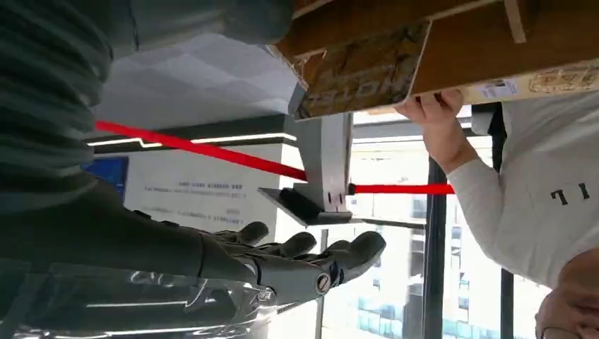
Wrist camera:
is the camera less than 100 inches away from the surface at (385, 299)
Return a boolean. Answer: false
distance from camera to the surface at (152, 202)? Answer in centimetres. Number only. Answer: 466.7
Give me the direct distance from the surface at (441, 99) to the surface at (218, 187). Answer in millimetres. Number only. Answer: 3687
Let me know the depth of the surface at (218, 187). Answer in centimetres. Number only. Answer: 393.9
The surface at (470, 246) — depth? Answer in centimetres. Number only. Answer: 324.2
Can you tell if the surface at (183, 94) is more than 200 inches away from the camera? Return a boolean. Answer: false
